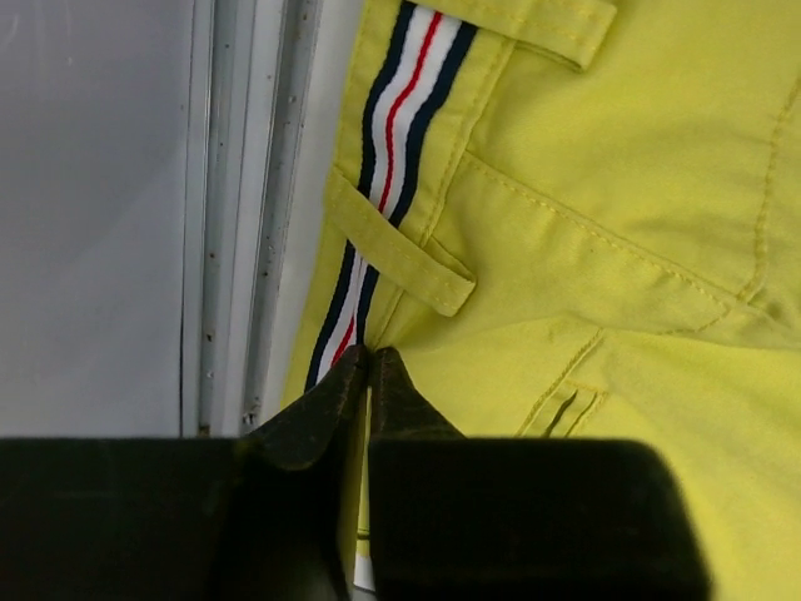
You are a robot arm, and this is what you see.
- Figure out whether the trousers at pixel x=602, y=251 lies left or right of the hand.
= right
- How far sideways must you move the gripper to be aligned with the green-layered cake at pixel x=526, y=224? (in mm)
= not in the image
